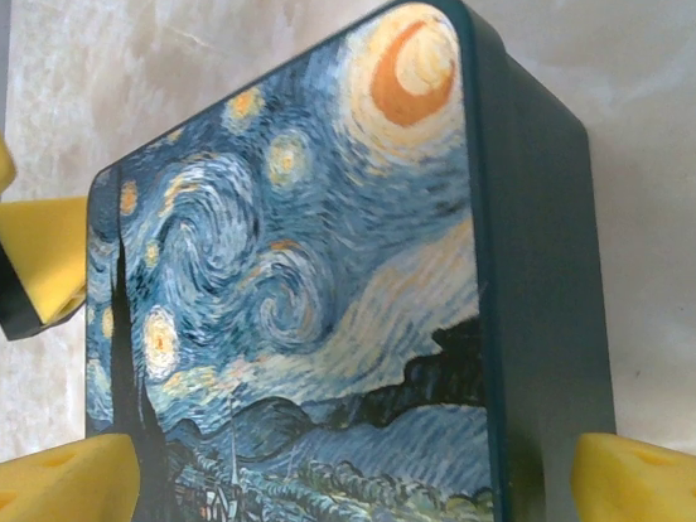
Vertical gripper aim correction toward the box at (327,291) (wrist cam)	Up.
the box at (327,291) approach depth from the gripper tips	2.6 cm.
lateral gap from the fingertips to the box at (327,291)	Left: 0.6 cm.
